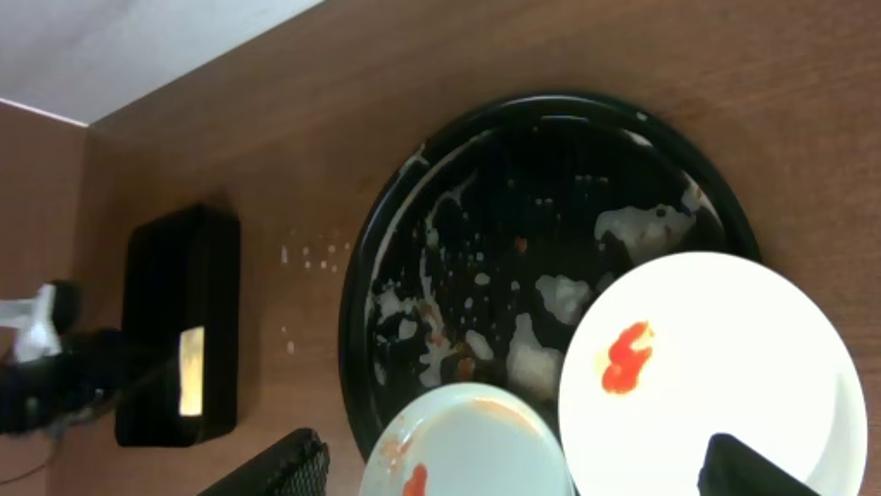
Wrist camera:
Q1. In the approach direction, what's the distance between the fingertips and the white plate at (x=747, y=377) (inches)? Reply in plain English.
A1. The forward offset of the white plate at (x=747, y=377) from the gripper's fingertips along the approach axis is 8.0in.

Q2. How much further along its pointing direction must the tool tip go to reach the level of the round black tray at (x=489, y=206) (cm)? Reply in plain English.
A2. To be level with the round black tray at (x=489, y=206), the gripper must still advance 36.9cm.

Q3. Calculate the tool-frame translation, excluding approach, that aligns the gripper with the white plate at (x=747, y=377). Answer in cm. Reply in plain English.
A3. To center the white plate at (x=747, y=377) on the tool axis, the gripper moves 14.1cm right and 13.5cm down.

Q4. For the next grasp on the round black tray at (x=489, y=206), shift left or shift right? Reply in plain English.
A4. The round black tray at (x=489, y=206) lies to the gripper's left.

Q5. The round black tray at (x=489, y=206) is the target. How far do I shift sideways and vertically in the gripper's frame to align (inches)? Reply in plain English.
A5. The sideways and vertical offset from the gripper's axis to the round black tray at (x=489, y=206) is 0.8in left and 3.4in down.

